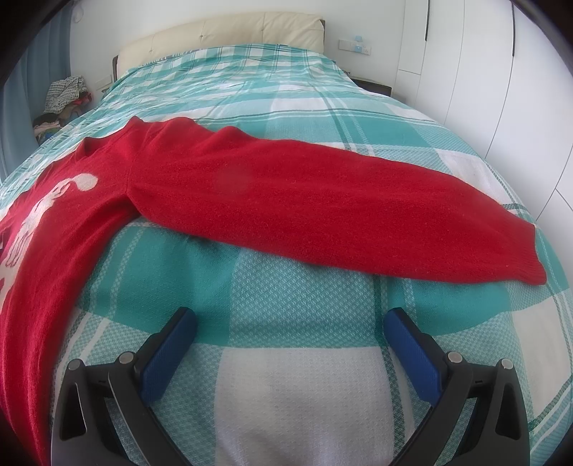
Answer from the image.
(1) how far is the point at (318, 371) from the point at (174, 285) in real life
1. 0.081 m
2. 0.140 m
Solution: 1. 0.081 m
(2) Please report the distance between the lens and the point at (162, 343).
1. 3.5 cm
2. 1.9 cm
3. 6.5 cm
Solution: 3. 6.5 cm
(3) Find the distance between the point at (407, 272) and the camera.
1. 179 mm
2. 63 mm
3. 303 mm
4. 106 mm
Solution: 4. 106 mm
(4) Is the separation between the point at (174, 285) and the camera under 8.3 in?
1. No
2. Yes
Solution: 2. Yes
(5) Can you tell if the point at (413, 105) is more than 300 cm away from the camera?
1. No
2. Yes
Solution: 1. No
